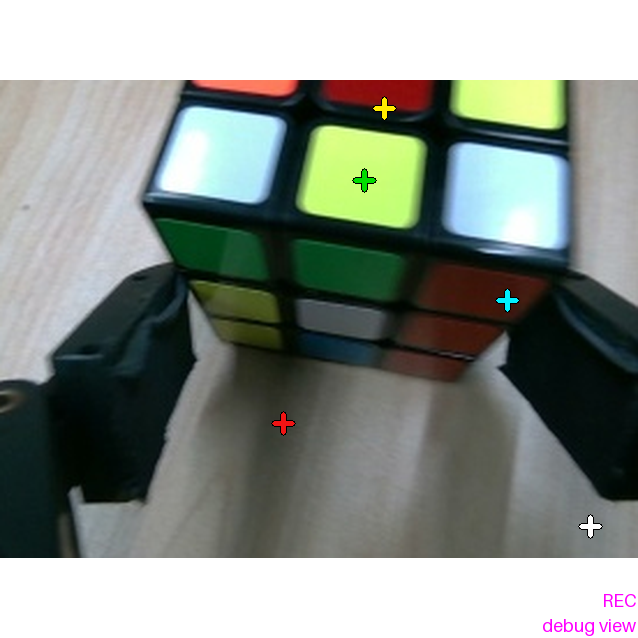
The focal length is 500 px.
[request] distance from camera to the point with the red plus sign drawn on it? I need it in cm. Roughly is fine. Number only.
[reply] 11
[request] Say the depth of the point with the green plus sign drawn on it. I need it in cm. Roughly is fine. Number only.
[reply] 7
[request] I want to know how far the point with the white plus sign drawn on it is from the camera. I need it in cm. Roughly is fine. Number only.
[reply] 10
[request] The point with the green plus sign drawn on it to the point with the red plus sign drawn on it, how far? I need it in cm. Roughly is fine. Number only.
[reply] 6
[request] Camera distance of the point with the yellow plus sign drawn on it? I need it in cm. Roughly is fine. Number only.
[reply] 7
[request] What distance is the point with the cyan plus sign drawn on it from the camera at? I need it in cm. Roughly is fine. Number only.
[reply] 7
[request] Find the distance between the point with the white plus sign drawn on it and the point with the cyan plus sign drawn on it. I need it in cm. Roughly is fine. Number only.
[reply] 6
